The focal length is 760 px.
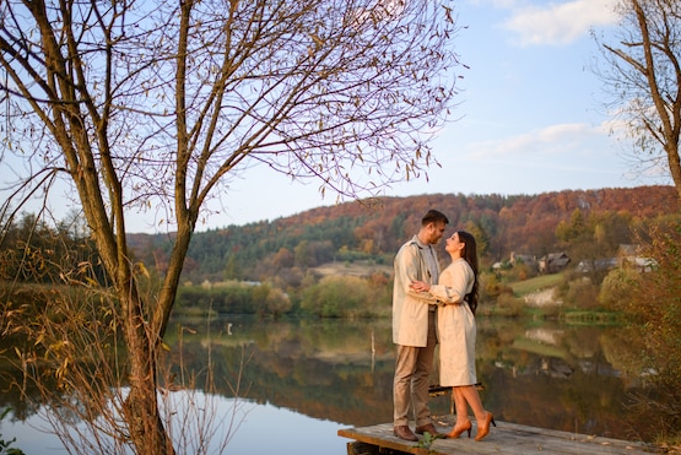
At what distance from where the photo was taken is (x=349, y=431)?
22.5ft

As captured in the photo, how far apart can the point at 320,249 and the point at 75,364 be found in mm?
53521

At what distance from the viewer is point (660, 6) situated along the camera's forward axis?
1166 cm

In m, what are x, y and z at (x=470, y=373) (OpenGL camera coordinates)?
(1.06, -1.19, -6.22)

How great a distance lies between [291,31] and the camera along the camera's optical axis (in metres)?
5.72

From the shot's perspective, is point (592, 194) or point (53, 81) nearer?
point (53, 81)

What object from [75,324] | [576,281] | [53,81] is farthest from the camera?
[576,281]

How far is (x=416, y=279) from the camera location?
6.18 metres

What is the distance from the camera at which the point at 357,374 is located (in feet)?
70.5

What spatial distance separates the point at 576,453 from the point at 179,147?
152 inches

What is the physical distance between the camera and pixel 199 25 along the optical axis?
18.5 feet

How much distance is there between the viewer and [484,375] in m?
20.0

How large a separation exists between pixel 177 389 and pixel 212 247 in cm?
5198

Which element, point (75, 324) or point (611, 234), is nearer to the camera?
point (75, 324)

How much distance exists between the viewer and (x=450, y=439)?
252 inches

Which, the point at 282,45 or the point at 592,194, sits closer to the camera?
the point at 282,45

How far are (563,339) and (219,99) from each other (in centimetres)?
2821

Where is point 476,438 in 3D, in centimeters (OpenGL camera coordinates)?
(113, -175, -632)

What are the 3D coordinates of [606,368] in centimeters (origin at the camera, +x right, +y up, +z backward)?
(766, -406, -2205)

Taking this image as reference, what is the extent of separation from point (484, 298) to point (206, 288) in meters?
16.0

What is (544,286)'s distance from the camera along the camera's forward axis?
141 feet

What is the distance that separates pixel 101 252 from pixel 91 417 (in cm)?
165

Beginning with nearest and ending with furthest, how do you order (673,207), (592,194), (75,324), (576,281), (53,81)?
(75,324) → (53,81) → (673,207) → (576,281) → (592,194)
